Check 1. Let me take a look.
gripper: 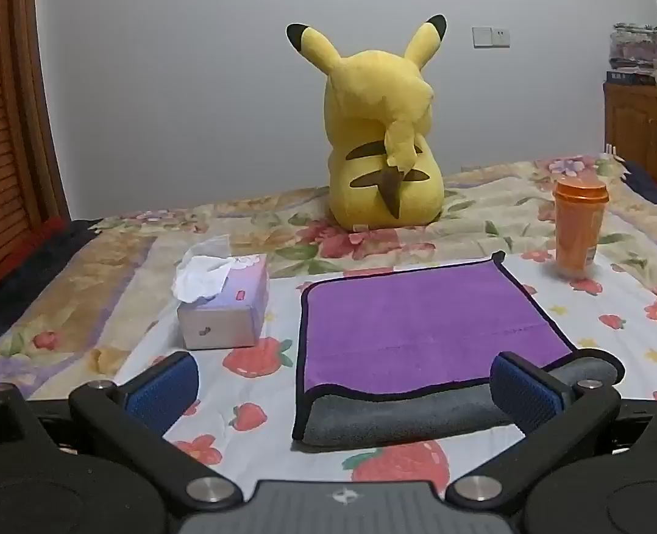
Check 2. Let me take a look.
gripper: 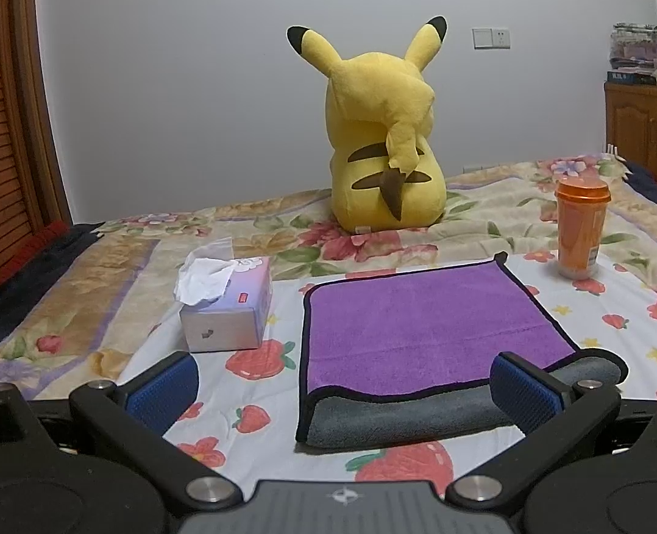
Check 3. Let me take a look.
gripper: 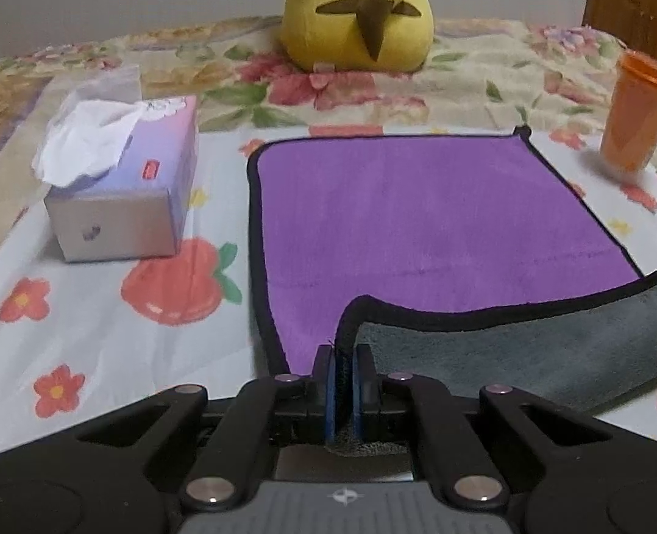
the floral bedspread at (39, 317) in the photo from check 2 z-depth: 0.61 m
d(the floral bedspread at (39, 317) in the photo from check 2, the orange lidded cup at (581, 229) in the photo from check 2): 0.81 m
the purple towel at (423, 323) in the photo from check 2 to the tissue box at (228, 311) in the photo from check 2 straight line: 0.22 m
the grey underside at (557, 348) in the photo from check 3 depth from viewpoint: 0.19 m
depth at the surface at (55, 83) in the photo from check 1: 1.63 m
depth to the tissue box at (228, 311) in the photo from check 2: 0.50 m
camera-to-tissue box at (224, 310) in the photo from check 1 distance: 0.50 m
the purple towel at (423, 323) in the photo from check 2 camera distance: 0.52 m
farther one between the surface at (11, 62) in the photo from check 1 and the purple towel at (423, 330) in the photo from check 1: The surface at (11, 62) in the photo from check 1
